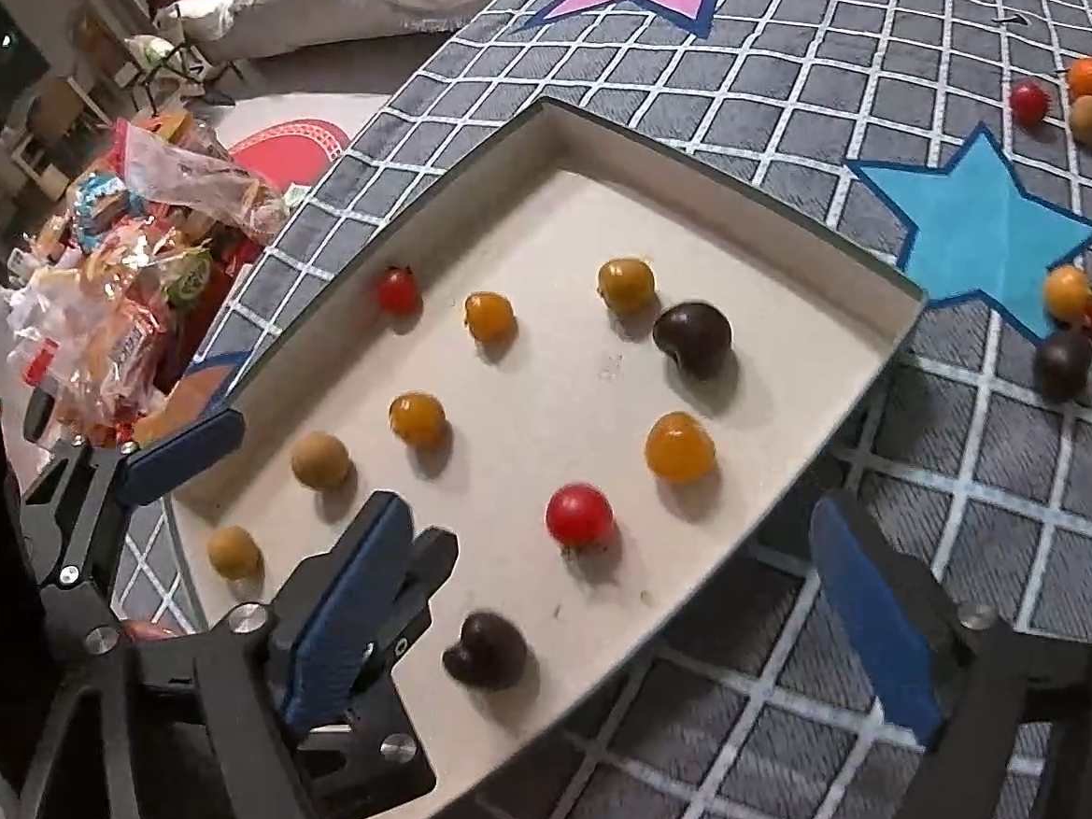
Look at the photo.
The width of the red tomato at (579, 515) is 0.021 metres.
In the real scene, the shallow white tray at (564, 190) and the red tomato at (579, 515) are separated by 0.167 metres, point to point.
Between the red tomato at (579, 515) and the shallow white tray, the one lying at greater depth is the shallow white tray.
